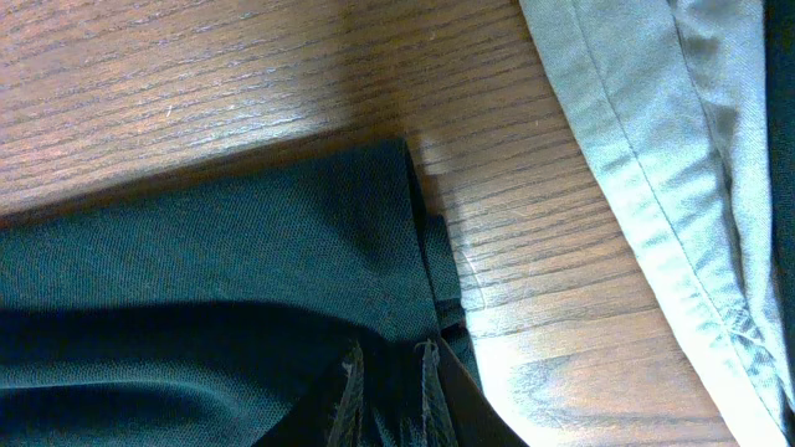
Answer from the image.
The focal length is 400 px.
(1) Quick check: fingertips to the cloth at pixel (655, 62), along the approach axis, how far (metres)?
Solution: 0.047 metres
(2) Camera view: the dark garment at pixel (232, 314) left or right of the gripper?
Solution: left
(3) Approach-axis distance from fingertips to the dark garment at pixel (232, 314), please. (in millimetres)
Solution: 39 millimetres
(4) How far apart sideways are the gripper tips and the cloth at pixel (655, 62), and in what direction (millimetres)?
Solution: right 72 millimetres
